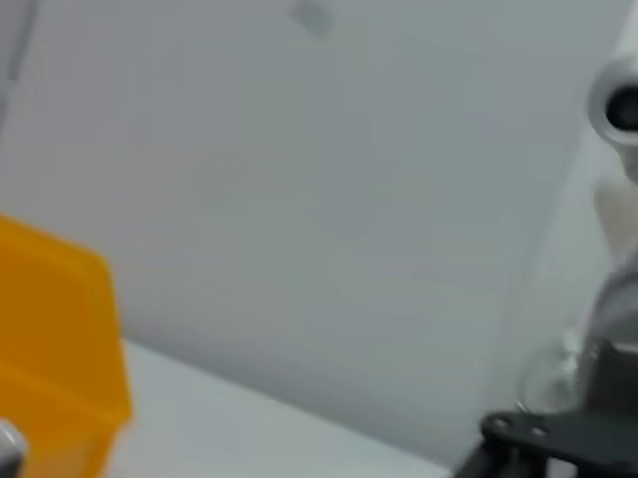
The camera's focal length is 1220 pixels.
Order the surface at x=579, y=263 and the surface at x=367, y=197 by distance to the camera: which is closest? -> surface at x=367, y=197
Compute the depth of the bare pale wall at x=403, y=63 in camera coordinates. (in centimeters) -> 85.7
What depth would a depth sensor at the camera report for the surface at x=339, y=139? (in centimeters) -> 86.7
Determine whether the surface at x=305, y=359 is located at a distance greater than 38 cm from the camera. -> Yep
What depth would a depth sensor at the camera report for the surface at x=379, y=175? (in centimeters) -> 86.5
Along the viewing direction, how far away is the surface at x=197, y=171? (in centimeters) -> 88.1
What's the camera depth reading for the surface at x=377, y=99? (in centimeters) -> 86.1
